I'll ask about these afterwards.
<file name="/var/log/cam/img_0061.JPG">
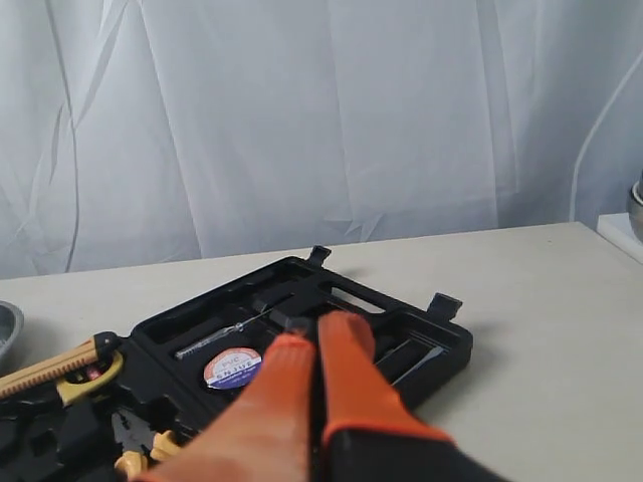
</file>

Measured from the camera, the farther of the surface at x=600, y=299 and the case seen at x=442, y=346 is the surface at x=600, y=299.
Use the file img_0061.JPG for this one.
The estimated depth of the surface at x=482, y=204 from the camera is 782mm.
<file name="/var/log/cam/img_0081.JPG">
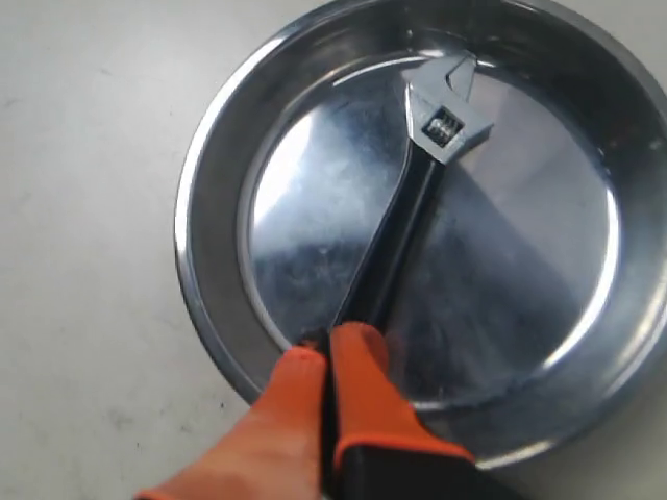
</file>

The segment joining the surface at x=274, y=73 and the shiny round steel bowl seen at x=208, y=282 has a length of 112mm.
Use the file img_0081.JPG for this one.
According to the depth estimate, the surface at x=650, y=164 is 226mm from the camera.
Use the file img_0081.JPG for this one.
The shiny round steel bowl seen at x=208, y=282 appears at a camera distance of 244mm.
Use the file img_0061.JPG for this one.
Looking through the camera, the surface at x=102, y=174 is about 756mm away.
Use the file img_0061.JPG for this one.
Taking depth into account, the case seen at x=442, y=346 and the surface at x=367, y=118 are 382mm apart.
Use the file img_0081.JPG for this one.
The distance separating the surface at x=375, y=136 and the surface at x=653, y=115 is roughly 124mm.
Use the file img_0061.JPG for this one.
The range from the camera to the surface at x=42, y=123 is 728mm.
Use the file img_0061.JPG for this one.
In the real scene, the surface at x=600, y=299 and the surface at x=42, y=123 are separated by 761mm, point to point.
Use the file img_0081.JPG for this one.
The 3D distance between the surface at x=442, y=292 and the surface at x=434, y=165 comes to 62mm.
